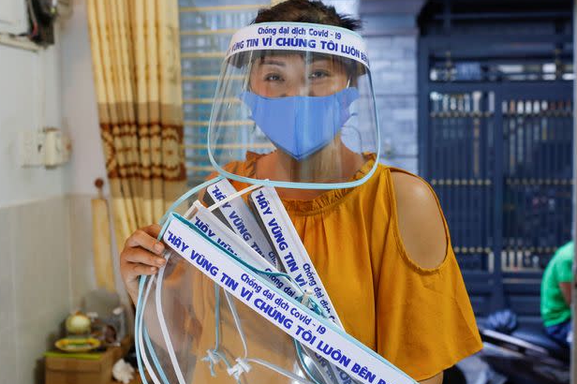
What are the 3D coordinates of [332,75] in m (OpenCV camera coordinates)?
(0.06, -0.16, 0.86)

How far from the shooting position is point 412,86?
17.0ft

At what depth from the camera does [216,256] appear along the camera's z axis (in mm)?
762

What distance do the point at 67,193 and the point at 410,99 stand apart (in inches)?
131

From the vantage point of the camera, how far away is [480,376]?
384 centimetres

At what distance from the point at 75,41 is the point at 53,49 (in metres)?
0.10

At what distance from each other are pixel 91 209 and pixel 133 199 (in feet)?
0.71

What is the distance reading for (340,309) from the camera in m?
0.88

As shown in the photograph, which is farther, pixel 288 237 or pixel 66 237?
pixel 66 237

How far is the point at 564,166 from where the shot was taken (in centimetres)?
494

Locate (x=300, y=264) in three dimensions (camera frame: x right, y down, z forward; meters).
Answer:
(0.02, 0.10, 0.84)

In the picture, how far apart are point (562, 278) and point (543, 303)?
10.5 inches

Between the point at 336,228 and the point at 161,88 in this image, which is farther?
the point at 161,88

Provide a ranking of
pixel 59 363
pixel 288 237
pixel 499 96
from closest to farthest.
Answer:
pixel 288 237, pixel 59 363, pixel 499 96

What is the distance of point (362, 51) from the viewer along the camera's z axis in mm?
897

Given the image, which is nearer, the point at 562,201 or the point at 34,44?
the point at 34,44

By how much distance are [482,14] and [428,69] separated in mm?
692

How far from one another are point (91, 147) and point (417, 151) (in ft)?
10.5

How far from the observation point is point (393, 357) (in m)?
0.88

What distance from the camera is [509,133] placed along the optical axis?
16.1 ft

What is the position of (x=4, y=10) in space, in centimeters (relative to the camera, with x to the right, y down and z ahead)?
(-93, -59, 206)

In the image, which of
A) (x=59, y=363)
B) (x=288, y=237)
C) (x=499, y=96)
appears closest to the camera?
(x=288, y=237)

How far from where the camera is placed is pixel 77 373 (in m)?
2.20
